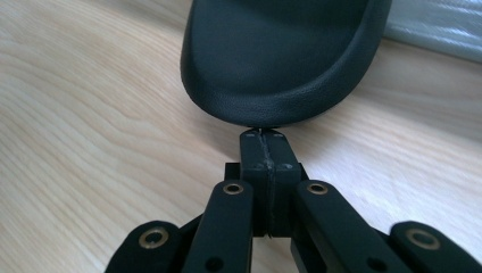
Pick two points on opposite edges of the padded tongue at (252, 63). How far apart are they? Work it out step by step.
Real size ≈ 7.9 cm
Opposite edges: (181, 63), (368, 63)
Apparent size = 368 − 181 = 187 px
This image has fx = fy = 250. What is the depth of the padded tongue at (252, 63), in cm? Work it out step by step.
Depth = focal length × real size ÷ apparent size = 250 × 7.9 ÷ 187 = 10.6 cm
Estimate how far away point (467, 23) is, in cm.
12.0
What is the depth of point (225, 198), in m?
0.068
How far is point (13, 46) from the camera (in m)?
0.222
